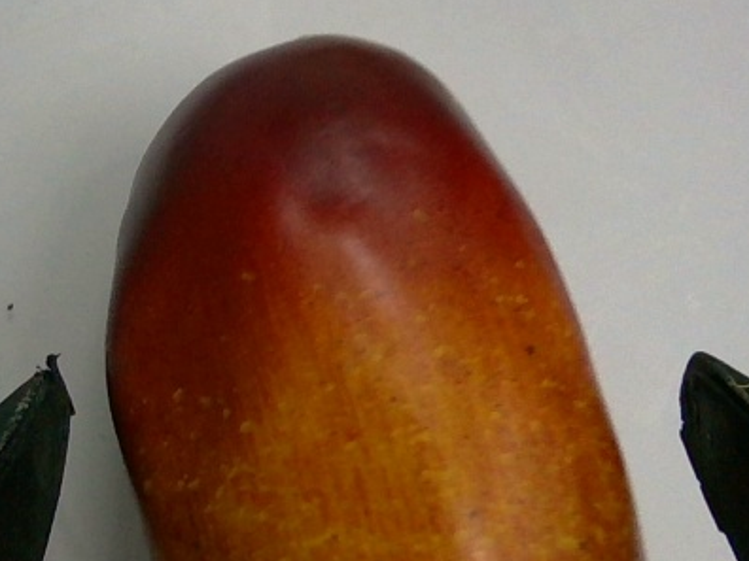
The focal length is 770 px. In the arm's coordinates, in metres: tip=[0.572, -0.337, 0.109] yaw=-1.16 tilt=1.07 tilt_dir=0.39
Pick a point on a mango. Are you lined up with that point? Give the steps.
Mango: pixel (362, 391)
Spot straight below the gripper: (369, 389)
Error right in the image ≈ -0.003 m
Error up in the image ≈ -0.007 m
Image right, in the arm's axes = (cos(yaw), sin(yaw)) = (cos(-1.16), sin(-1.16)) = (0.399, -0.917)
Image up, in the arm's axes = (-sin(yaw), cos(yaw)) = (0.917, 0.399)
Move = error right × image right + error up × image up = -0.003 × (0.399, -0.917) + (-0.007) × (0.917, 0.399) = (-0.008, 0.000) m
Target = tip + move = (0.572, -0.337) + (-0.008, 0.000) = (0.564, -0.337) m
Distance to move = √((-0.008)² + 0.000²) = 0.008 m
Lined up (within 0.02 m)? 0.008 < 0.02, so yes
